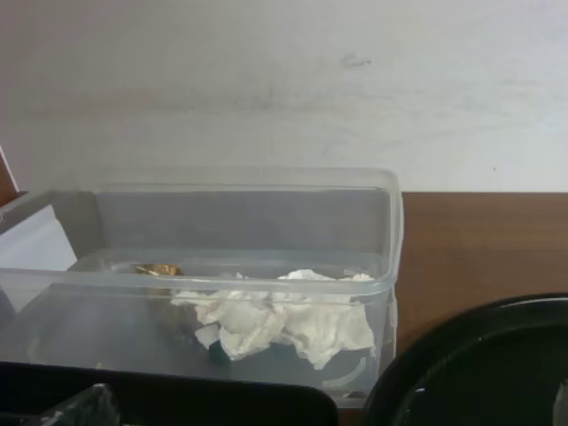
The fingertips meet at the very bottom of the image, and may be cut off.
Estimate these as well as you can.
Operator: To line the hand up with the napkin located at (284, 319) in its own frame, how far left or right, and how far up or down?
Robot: 4.2 cm left and 12.8 cm down.
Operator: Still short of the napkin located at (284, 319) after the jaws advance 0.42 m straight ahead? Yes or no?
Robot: No.
